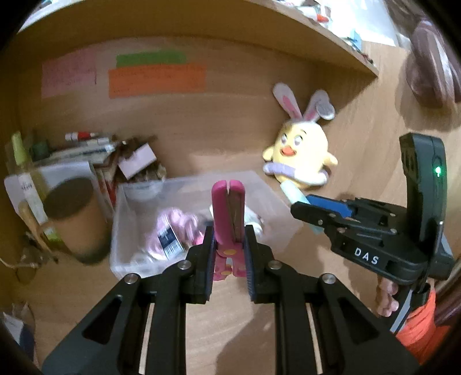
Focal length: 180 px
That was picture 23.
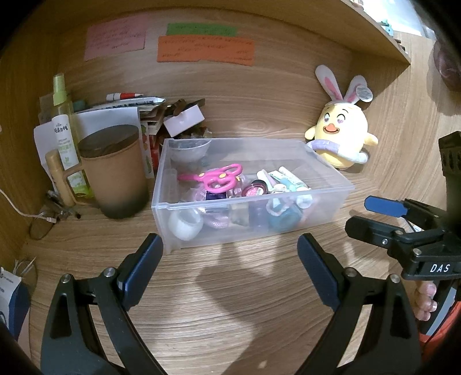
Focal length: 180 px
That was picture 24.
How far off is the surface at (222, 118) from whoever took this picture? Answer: 40 cm
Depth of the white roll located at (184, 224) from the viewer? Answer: 17 cm
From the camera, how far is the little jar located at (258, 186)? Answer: 25 cm
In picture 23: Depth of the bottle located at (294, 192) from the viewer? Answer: 19 cm
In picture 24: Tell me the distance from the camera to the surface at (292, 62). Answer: 34 cm
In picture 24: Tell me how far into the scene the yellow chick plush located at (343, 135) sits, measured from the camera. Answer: 34 cm
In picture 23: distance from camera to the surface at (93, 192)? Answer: 19 cm
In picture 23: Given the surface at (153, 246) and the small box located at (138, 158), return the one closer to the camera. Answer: The surface at (153, 246)
